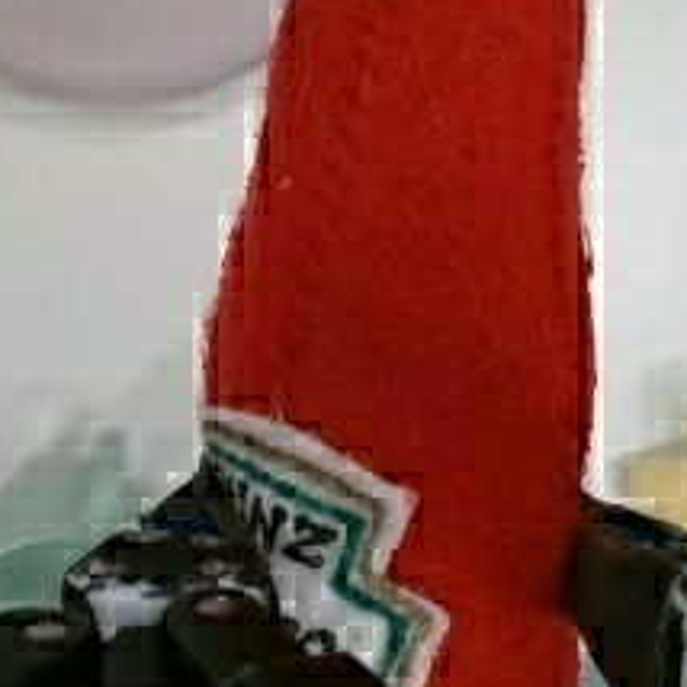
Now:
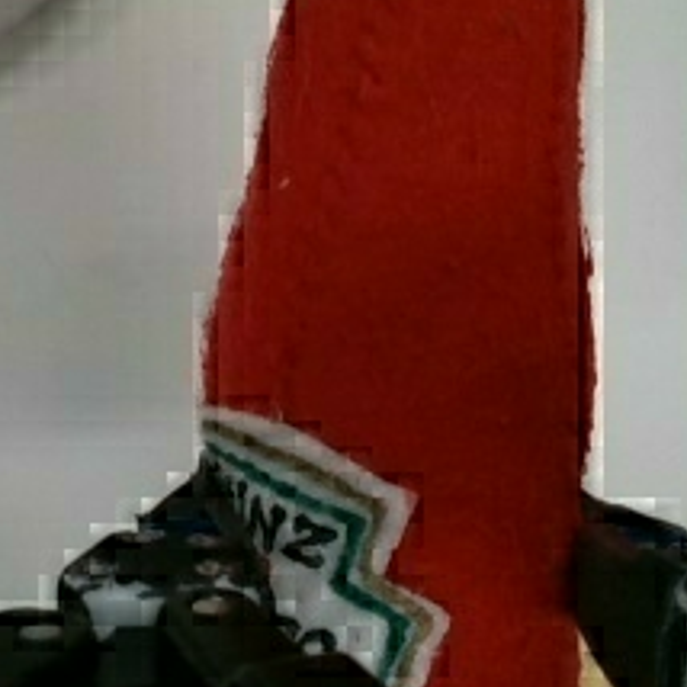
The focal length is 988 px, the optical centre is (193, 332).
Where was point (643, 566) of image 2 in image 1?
on the gripper
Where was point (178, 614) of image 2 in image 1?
on the gripper
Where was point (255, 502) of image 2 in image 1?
moved
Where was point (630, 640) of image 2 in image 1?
on the gripper
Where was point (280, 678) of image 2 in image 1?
on the gripper
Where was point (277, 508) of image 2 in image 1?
moved
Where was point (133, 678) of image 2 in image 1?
on the gripper
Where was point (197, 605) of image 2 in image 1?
on the gripper
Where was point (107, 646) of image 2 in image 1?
on the gripper
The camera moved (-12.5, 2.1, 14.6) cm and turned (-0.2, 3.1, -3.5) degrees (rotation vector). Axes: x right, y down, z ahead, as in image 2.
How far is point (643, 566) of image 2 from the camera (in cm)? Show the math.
In image 1: it moves with the camera, so can't triangulate
Depth by eye ≈ 12.9 cm
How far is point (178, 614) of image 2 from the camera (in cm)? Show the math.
In image 1: it moves with the camera, so can't triangulate
Depth by eye ≈ 10.8 cm
